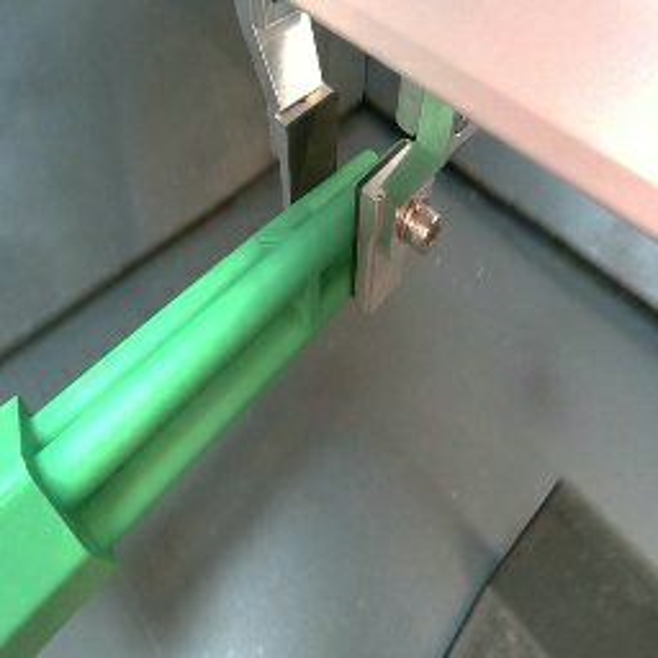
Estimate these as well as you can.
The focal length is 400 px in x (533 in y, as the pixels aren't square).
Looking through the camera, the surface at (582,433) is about 0.186 m away.
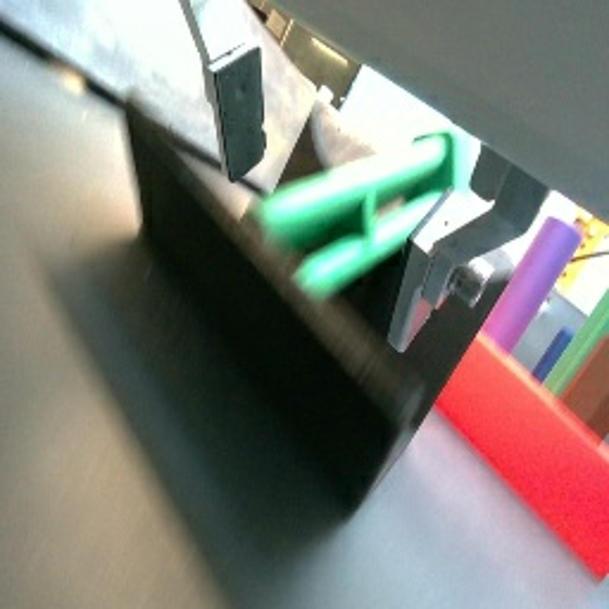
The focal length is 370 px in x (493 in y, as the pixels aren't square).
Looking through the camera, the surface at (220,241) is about 0.107 m away.
